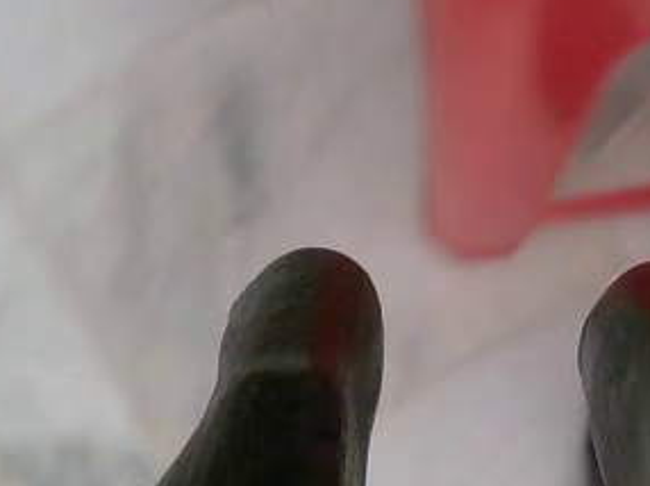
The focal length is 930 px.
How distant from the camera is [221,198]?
0.679 m

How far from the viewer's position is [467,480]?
621 mm

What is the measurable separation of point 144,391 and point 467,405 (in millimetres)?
235

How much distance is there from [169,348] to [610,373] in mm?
602

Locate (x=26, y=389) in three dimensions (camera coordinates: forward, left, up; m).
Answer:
(0.701, 0.221, -0.109)

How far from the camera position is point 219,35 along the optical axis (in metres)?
0.692

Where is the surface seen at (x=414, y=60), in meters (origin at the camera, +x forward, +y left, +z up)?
(0.653, -0.064, 0.130)

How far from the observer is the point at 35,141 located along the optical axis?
0.717 meters

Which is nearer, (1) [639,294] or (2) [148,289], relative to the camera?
(1) [639,294]

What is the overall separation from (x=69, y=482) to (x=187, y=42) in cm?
33.6

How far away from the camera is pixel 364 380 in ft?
0.293

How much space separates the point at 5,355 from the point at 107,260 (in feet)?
0.349

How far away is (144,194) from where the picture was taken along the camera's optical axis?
0.693 m

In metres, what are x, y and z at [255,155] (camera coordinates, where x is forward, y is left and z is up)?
(0.676, 0.050, 0.063)

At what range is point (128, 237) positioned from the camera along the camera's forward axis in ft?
2.273

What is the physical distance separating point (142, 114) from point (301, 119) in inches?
4.78

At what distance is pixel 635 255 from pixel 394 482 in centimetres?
22.8

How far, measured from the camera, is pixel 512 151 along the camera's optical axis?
1.141ft

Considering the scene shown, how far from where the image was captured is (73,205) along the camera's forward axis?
705mm
